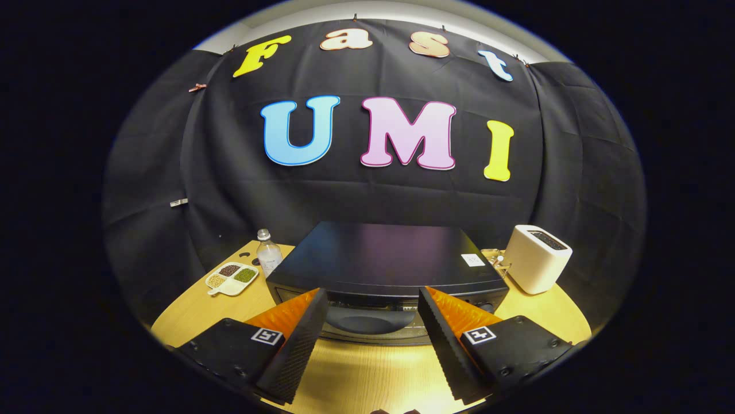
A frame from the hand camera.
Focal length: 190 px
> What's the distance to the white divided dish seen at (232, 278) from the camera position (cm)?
It's about 40.8 centimetres away.
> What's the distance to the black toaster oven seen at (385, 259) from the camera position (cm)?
It's about 26.7 centimetres away.
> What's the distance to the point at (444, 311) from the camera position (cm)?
It's about 9.7 centimetres away.
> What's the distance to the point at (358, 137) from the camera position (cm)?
It's about 62.7 centimetres away.
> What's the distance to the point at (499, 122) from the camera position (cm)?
It's about 59.5 centimetres away.
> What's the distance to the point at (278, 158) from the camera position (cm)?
It's about 63.6 centimetres away.
